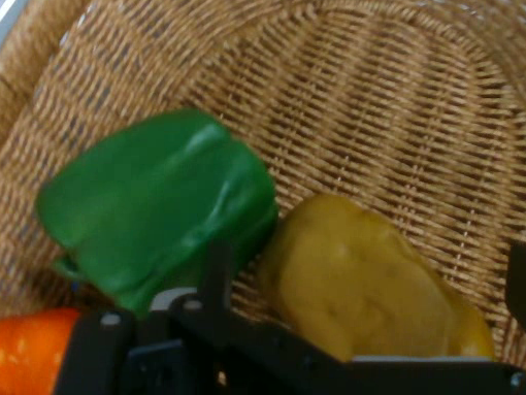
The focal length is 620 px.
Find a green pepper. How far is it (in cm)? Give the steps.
Position in the image: (135, 209)
Edge pixels: (66, 253), (261, 161)
Size in pixels = √((261 - 66)² + (253 - 161)²) = 216 px
Real size ≈ 7.7 cm
Distance = focal length · real size / size in pixels = 620 · 7.7 / 216 = 22.1 cm
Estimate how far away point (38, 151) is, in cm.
26.4
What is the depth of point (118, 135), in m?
0.235
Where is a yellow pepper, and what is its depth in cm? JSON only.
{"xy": [341, 275], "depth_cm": 22.0}
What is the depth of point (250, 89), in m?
0.301
